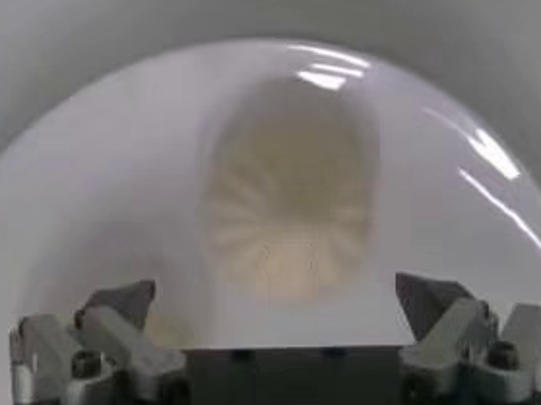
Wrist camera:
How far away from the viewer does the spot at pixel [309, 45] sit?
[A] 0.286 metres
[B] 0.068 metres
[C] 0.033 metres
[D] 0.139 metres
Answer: [A]
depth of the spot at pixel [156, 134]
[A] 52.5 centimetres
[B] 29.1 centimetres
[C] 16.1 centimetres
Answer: [B]
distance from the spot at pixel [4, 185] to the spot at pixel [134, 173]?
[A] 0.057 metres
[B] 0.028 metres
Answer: [A]
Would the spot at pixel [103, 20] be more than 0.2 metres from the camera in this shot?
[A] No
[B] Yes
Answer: [B]
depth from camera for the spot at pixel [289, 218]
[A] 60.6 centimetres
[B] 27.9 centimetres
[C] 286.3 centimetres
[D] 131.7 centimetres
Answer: [B]
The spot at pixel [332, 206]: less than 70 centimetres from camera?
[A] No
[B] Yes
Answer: [B]
